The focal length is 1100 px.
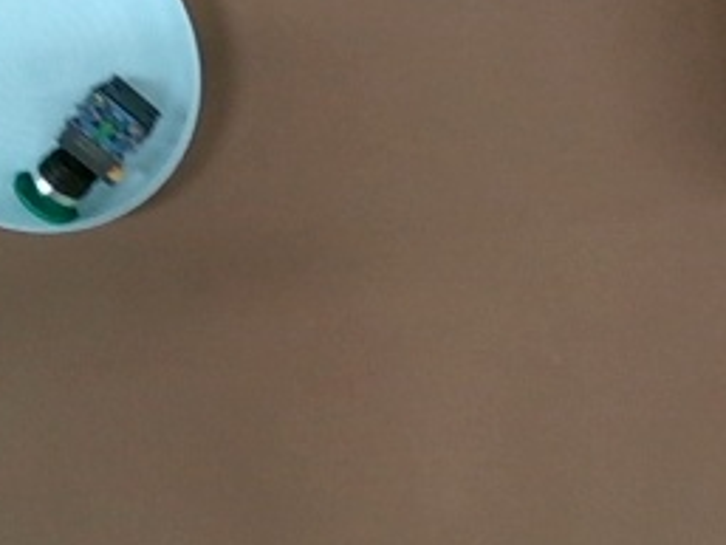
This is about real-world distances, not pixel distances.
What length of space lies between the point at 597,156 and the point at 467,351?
0.139 m

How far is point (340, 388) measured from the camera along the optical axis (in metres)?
0.657

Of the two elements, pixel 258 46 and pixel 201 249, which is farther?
pixel 201 249

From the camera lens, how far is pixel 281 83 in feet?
1.915

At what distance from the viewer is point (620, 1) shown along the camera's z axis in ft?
1.802

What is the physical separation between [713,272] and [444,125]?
17.5 cm

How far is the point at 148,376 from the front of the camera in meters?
0.665

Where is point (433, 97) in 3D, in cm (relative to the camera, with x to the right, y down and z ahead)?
(3.8, -9.4, 57.9)

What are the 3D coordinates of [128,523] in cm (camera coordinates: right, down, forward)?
(-14.5, 15.6, 71.0)

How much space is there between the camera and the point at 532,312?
2.055 feet

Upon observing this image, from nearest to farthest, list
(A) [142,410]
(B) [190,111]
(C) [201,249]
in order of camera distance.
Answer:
(B) [190,111], (C) [201,249], (A) [142,410]

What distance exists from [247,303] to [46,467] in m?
0.172

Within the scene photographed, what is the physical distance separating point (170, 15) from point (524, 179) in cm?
20.5

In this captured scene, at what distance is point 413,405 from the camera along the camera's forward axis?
65.9 cm

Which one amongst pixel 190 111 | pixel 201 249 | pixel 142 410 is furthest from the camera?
pixel 142 410

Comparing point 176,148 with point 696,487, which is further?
point 696,487

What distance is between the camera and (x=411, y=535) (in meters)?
0.697

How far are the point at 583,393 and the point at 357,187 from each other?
183 mm

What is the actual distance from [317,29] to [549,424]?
0.271 meters

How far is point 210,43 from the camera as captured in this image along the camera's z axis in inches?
22.77

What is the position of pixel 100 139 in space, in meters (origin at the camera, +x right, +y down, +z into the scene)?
(-0.134, -0.069, 0.573)

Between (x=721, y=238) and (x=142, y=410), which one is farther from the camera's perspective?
(x=142, y=410)

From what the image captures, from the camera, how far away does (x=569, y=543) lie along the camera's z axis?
27.19 inches
